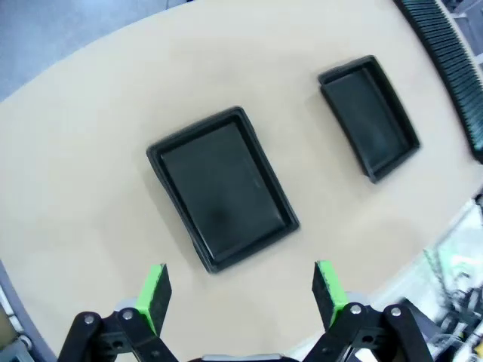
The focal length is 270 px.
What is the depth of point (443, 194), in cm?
44.9
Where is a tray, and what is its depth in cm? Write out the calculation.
Location: (213, 170)
Opposite edges: (191, 126), (255, 252)
Span in the image = sqrt((255 - 191)^2 + (252 - 126)^2) = 141 px
Physical span ≈ 18.4 cm
Depth = focal length * physical span / span in the image = 270 * 18.4 / 141 = 35.2 cm
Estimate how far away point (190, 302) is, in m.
0.359
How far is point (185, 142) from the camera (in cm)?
35.7
